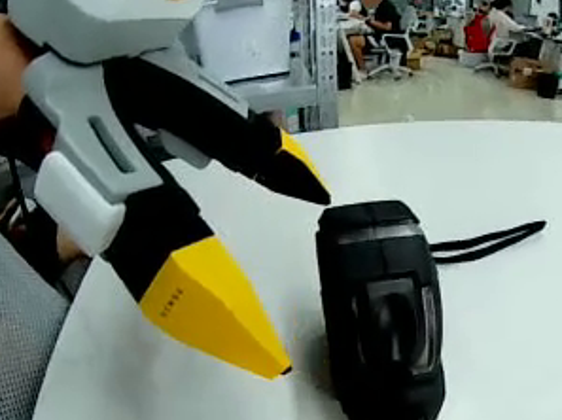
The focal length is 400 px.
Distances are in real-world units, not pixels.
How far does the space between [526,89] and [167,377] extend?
4.716 m

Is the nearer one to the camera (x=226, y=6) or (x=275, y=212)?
(x=275, y=212)

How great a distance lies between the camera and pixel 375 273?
0.136 meters

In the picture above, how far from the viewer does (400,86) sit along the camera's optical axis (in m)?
3.956

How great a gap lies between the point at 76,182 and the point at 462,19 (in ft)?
20.096

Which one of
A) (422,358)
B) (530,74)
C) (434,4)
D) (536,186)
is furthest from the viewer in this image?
(434,4)

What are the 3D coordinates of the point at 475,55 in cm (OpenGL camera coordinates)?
(232.6, 211.9, -449.1)

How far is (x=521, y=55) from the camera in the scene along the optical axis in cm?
401.3

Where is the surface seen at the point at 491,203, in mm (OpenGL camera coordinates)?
(180, 11, -315)

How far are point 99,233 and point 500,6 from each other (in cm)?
613.4

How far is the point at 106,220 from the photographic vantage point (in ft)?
0.325

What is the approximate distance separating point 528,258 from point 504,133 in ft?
0.978

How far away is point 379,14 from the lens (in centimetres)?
412.9

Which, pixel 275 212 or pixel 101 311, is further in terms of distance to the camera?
pixel 275 212

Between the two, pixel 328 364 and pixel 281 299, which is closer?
pixel 328 364

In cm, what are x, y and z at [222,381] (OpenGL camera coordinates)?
(-3.5, -8.8, -19.9)

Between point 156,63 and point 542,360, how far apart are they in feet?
0.801

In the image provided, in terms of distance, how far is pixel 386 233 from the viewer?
14.6cm

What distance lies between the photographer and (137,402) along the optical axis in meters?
0.196

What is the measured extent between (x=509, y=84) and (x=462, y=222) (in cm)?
463.1

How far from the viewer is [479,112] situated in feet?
9.822

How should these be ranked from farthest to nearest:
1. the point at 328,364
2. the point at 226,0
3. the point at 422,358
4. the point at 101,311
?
the point at 226,0
the point at 101,311
the point at 328,364
the point at 422,358

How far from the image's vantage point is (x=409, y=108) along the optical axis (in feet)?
10.479
